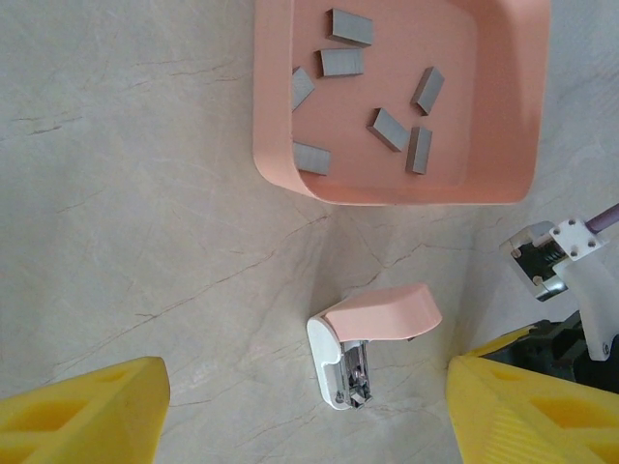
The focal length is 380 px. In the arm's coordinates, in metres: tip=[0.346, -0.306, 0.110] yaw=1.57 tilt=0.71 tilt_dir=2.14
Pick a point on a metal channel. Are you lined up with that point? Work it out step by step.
Metal channel: pixel (356, 375)
Where the gripper would land if lowered straight down: (184, 299)
Gap right in the picture ≈ 0.084 m
Gap up in the picture ≈ -0.052 m
Picture right, in the arm's axes = (cos(yaw), sin(yaw)) = (cos(1.57), sin(1.57)) = (0.001, 1.000)
Picture up, in the arm's axes = (-sin(yaw), cos(yaw)) = (-1.000, 0.001)
Move = gap right × picture right + gap up × picture up = 0.084 × (0.001, 1.000) + (-0.052) × (-1.000, 0.001) = (0.052, 0.084) m
New position = tip + move = (0.346, -0.306) + (0.052, 0.084) = (0.398, -0.222) m
Length of the move = √(0.052² + 0.084²) = 0.099 m
Lined up (within 0.02 m)? 0.099 ≥ 0.02, so no
